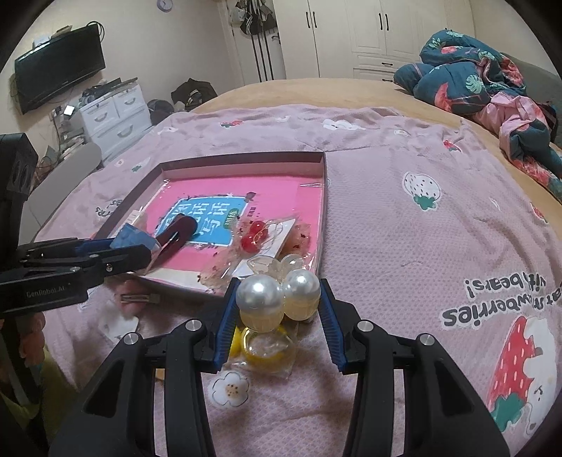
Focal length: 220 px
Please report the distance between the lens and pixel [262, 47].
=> 88.0 inches.
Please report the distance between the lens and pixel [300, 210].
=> 10.2 inches.
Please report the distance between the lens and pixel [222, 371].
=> 5.5 inches.
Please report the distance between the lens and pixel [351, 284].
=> 7.1 inches.
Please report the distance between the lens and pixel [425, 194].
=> 9.1 inches.
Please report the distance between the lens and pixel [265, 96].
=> 33.2 inches.
